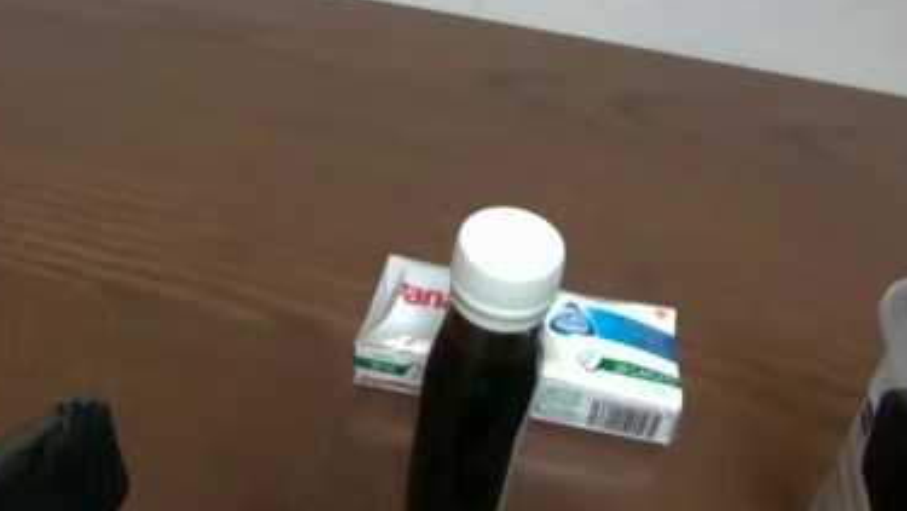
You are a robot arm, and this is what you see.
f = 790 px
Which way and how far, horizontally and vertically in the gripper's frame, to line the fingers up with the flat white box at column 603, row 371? right: 4.8 centimeters, then down: 12.2 centimeters
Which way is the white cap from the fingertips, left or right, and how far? right: 1.0 centimeters
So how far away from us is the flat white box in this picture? 28.4 centimeters
